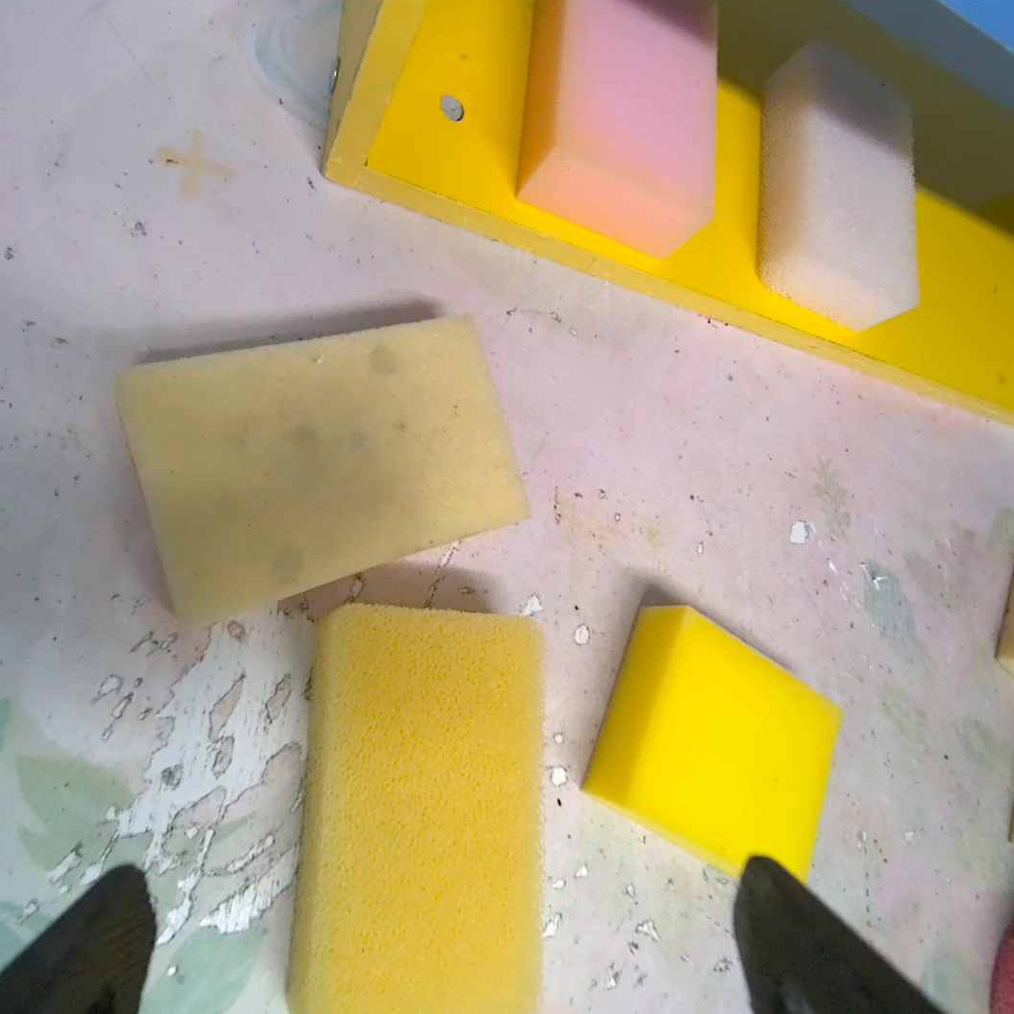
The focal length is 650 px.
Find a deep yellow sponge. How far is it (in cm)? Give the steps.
Position in the image: (413, 956)
Endpoints: (304, 821), (538, 823)
Apparent span = sqrt((538 - 304)^2 + (823 - 821)^2) = 234 px
Physical span ≈ 7.0 cm
Depth = focal length * physical span / apparent span = 650 * 7.0 / 234 = 19.4 cm
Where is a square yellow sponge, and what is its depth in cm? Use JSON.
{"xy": [715, 747], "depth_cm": 22.9}
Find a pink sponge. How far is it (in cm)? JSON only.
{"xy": [618, 145], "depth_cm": 23.3}
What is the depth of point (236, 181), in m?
0.22
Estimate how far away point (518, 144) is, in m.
0.25
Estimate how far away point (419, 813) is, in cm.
18.5
